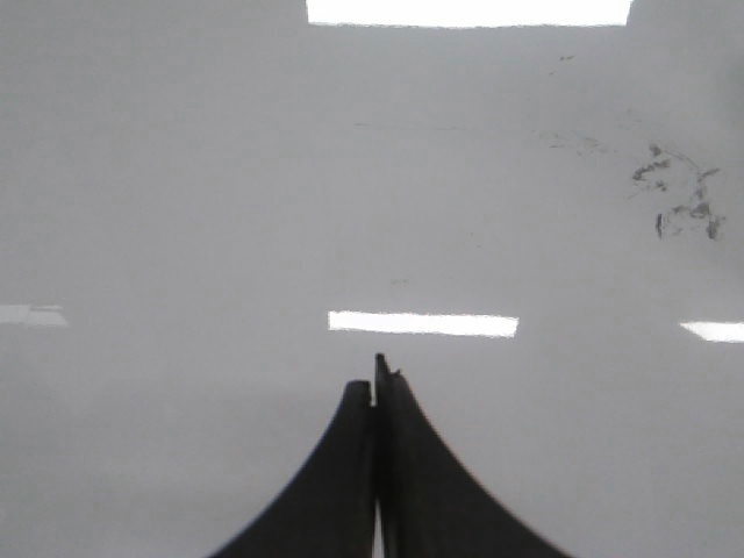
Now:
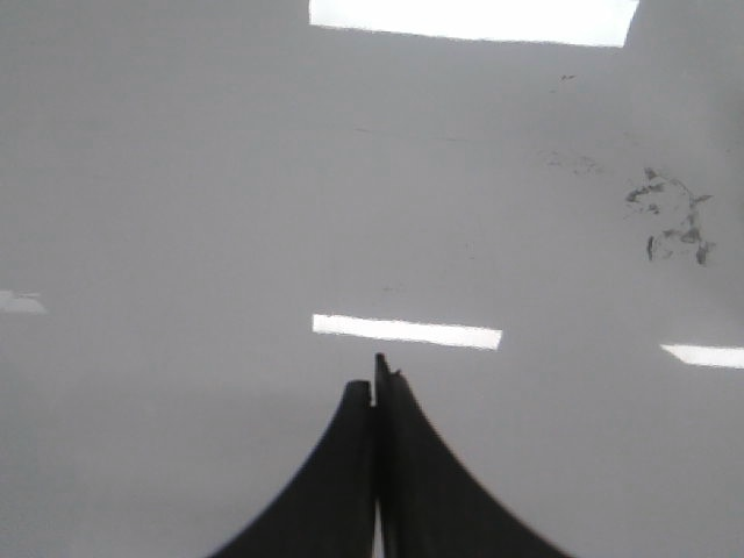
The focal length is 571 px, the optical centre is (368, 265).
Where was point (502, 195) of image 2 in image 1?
[506, 182]
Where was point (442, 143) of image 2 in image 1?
[443, 133]
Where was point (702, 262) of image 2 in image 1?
[713, 236]
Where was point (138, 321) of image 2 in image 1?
[152, 327]
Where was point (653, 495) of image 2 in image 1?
[675, 475]
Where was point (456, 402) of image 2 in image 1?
[470, 391]
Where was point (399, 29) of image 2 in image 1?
[393, 22]
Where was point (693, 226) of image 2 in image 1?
[702, 200]
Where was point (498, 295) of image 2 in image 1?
[507, 282]
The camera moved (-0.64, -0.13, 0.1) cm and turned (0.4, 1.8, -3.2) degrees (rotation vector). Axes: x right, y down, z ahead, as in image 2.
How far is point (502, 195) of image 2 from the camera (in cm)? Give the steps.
In image 1: (506, 182)
Lens distortion: small
Corrected for the turn = (506, 182) rotated by (-0.4, -1.8, 3.2) degrees = (491, 194)
Disparity in x = 491 - 502 = -11 px
Pixels from centre = 491 - 368 = 123 px
Depth = (focal length × move right - pixels from centre × move ahead) / disparity = (571 × (-0.64) - 123 × 0.1) / (-11) = (-365.44 - 12.3) / (-11) = -377.74 / (-11) = 34.3 cm
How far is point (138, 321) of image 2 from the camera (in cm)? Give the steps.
In image 1: (152, 327)
Lens distortion: small
Corrected for the turn = (152, 327) rotated by (-0.4, -1.8, 3.2) degrees = (128, 319)
Disparity in x = 128 - 138 = -10 px
Pixels from centre = 128 - 368 = -240 px
Depth = (focal length × move right - pixels from centre × move ahead) / disparity = (571 × (-0.64) - (-240) × 0.1) / (-10) = (-365.44 - (-24)) / (-10) = -341.44 / (-10) = 34.1 cm
